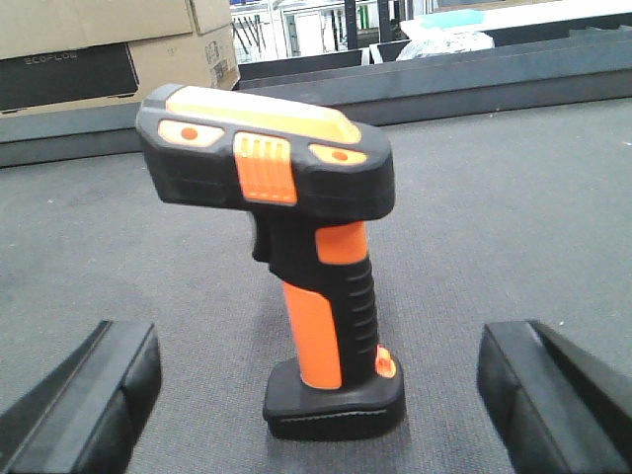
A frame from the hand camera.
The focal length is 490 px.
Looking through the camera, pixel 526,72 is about 0.70 metres away.
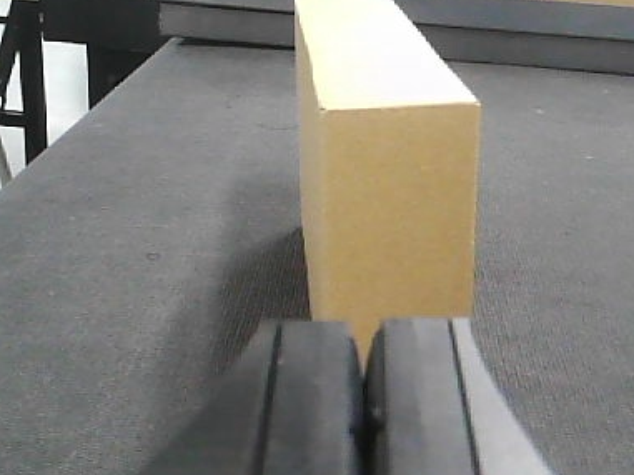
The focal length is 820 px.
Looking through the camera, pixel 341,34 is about 0.37 metres away.
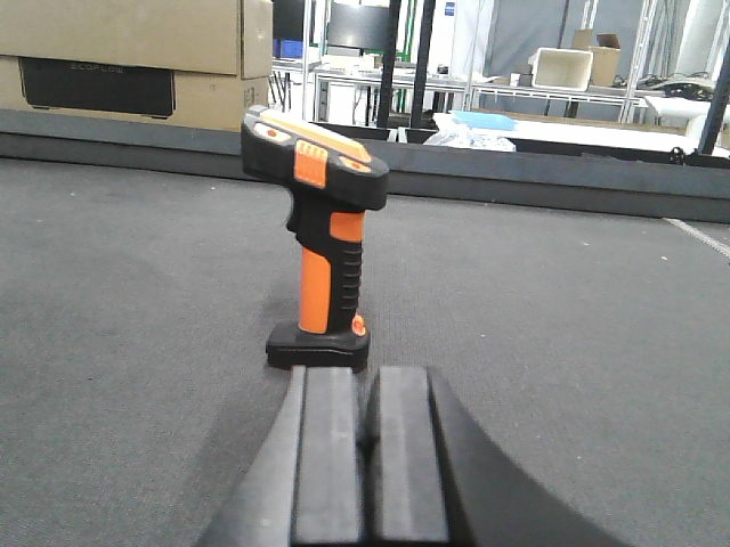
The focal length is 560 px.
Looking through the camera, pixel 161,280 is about 0.56 metres away.
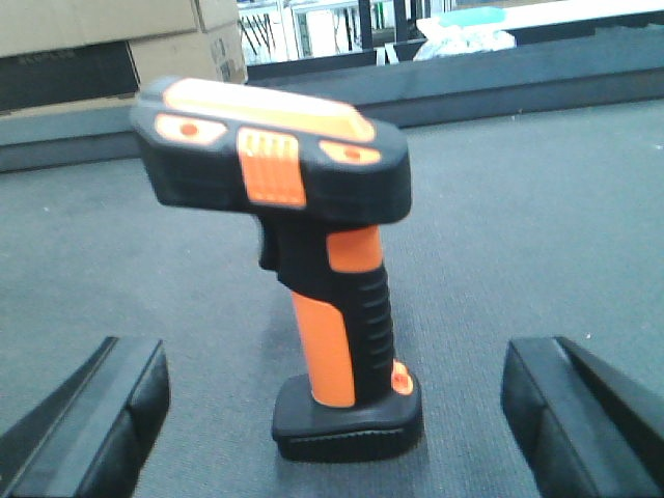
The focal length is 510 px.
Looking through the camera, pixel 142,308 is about 0.41 metres away.
